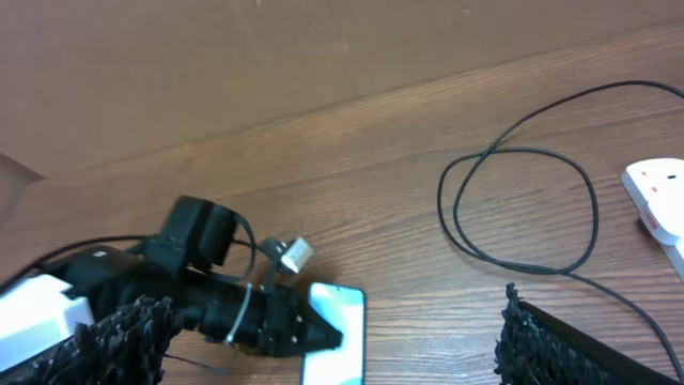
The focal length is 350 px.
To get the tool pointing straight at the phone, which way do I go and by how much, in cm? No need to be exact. 1 to the left; 28 down
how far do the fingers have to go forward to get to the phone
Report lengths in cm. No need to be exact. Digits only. 21
